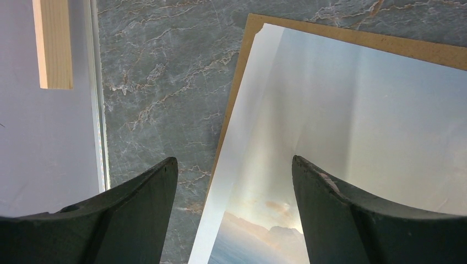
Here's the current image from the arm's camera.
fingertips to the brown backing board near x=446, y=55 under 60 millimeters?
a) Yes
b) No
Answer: b)
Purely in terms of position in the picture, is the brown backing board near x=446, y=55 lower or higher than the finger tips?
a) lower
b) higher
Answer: b)
